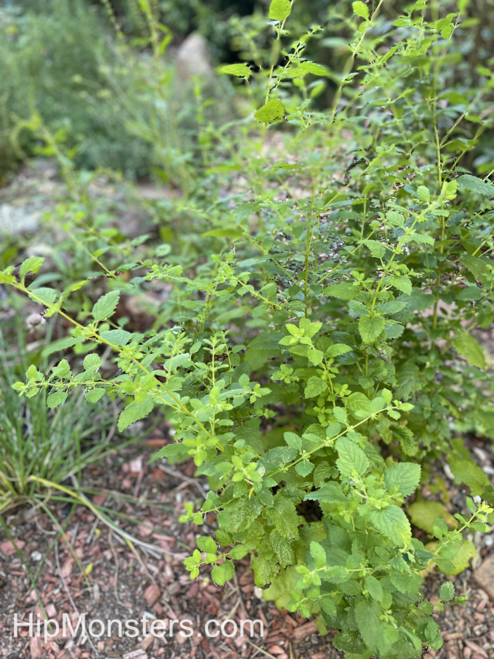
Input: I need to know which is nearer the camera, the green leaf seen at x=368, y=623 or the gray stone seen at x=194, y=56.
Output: The green leaf
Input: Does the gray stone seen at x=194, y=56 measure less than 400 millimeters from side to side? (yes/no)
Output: Yes
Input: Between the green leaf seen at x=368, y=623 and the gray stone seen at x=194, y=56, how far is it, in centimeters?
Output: 259.8 centimeters
